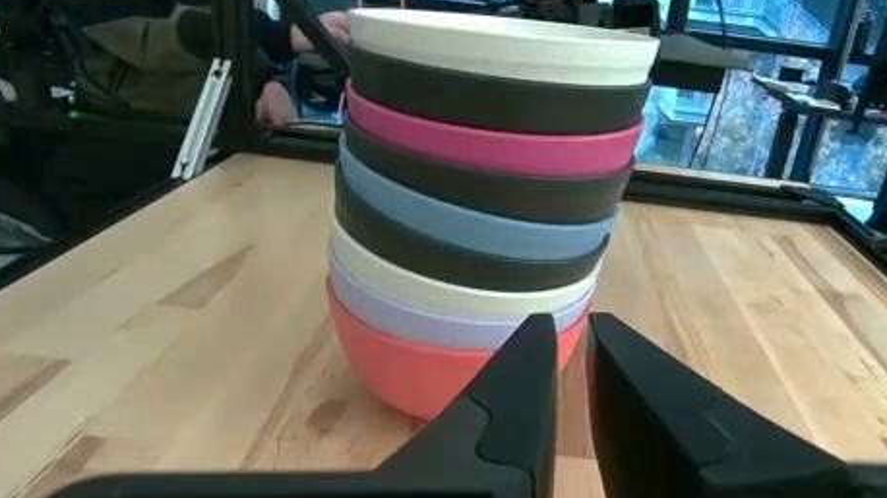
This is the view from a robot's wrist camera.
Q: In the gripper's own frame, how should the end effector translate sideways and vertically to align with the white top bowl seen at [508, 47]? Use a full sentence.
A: The gripper should go 15 millimeters to the left and 37 millimeters up.
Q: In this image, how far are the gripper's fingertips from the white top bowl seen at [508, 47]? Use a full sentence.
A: The separation between the fingertips and the white top bowl seen at [508, 47] measures 160 millimeters.
